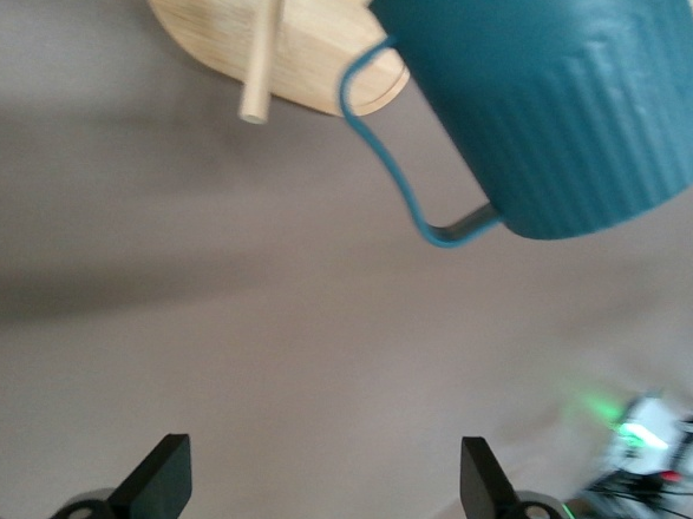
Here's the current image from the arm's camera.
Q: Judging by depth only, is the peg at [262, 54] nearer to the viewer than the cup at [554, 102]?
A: No.
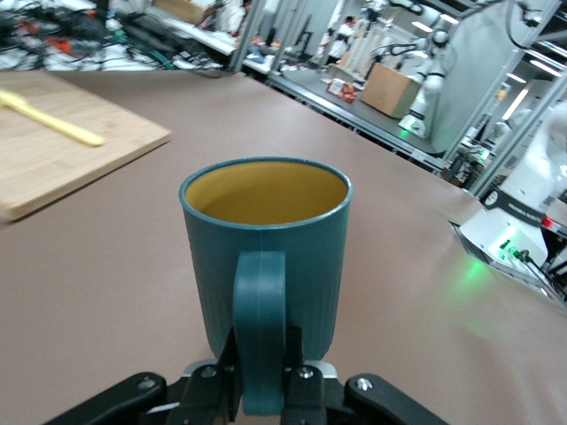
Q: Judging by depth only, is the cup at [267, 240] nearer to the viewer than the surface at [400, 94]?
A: Yes.
